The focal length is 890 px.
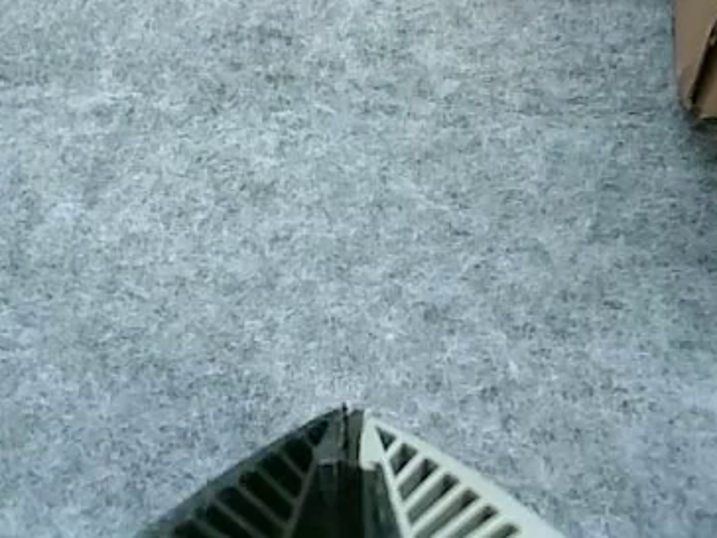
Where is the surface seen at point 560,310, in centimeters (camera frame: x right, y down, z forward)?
(3.7, 0.8, 16.2)

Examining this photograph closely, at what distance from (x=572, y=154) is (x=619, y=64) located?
0.077ft

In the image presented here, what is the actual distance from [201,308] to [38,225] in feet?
0.128

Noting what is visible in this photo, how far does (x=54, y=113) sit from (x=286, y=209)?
0.183 ft

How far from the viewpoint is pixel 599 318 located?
16.0 cm

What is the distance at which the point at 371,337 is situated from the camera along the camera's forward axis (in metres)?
0.164

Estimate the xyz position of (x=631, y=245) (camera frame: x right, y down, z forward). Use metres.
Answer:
(0.051, -0.004, 0.165)

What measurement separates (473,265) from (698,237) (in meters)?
0.042

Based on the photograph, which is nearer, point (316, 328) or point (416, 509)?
point (416, 509)

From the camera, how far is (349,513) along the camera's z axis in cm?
11.5

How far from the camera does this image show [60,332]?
171mm

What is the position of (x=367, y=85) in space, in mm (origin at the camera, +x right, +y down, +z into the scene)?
(2, -38, 185)

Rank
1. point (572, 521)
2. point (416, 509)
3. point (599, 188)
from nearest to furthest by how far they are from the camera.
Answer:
point (416, 509)
point (572, 521)
point (599, 188)

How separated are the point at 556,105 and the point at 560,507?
8.0cm

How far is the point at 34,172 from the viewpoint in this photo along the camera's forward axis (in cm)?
18.6

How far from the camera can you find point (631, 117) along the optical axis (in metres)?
0.176

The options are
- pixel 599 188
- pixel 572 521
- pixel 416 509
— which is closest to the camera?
pixel 416 509

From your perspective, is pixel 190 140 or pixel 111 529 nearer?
pixel 111 529

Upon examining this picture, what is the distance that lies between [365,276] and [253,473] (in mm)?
64

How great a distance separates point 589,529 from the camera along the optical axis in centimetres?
14.6

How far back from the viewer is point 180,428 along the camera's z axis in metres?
0.161

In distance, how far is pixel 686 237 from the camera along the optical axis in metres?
0.165

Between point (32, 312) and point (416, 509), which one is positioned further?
point (32, 312)
